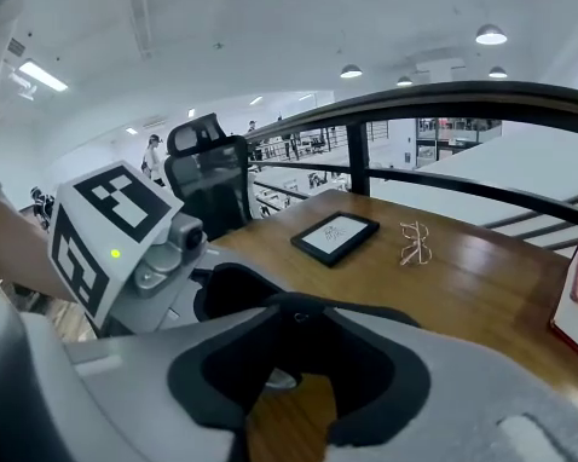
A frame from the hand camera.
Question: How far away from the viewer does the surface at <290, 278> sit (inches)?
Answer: Estimated at 11.4 inches.

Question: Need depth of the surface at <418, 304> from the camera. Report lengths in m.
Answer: About 0.190 metres.

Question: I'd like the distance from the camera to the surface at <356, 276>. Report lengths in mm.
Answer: Its depth is about 260 millimetres.

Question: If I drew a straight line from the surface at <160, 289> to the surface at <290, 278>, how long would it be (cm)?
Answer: Best guess: 21.0 centimetres.

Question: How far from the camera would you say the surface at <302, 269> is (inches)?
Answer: The surface at <302, 269> sits about 11.9 inches away.

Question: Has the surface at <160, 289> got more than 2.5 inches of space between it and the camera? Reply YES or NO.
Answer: YES

